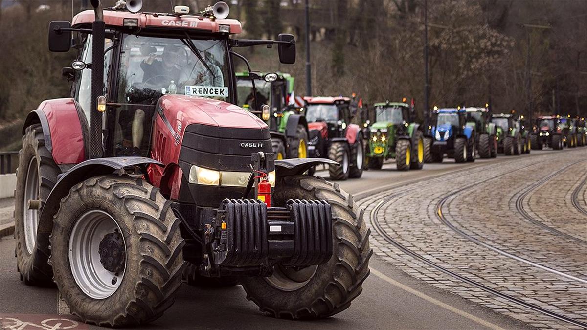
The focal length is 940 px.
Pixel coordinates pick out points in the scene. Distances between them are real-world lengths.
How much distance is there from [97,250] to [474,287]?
14.1ft

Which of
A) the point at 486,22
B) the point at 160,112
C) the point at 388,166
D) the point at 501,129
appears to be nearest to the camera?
the point at 160,112

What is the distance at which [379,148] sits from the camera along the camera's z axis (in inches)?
1368

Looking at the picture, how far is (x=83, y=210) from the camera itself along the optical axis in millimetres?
7680

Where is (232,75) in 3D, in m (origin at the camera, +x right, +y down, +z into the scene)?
(-0.60, -0.88, 9.22)

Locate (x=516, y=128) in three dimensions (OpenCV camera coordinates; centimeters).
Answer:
(1318, -214, 5553)

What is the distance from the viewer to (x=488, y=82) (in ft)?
209

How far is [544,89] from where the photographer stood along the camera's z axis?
127 feet

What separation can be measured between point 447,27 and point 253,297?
186 feet

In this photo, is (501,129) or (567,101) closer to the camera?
(567,101)

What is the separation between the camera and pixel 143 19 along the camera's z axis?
8.77 metres

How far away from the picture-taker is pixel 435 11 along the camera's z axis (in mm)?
63438

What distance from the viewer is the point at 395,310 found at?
8.66 meters

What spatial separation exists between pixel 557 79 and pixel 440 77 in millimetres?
37711

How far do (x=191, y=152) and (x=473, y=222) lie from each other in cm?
1034

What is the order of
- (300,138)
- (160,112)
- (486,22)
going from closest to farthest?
(160,112) → (300,138) → (486,22)

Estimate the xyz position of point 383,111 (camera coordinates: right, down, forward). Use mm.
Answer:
(3516, -2096, 36562)

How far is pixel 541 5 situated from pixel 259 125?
38.5ft

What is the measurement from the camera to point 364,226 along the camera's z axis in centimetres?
795

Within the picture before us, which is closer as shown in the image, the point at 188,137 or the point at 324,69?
the point at 188,137

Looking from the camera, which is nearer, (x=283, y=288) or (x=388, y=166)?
(x=283, y=288)

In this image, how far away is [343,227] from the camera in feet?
25.3

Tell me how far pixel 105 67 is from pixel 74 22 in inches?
45.9
